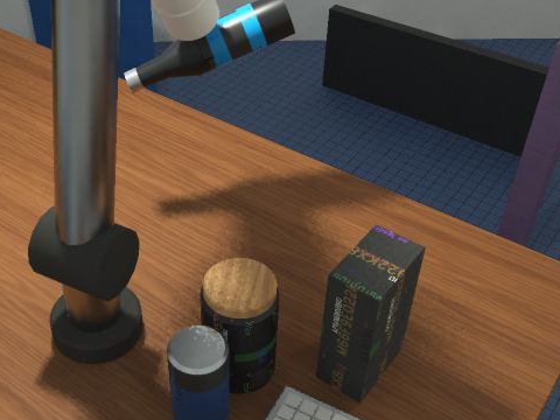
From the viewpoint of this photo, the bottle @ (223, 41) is 38 inches away.
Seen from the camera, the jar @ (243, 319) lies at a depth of 31 inches.
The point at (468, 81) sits 104 inches from the camera.
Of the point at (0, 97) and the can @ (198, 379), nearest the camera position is the can @ (198, 379).
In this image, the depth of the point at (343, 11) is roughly 109 inches.
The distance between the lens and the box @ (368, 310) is 31 inches.
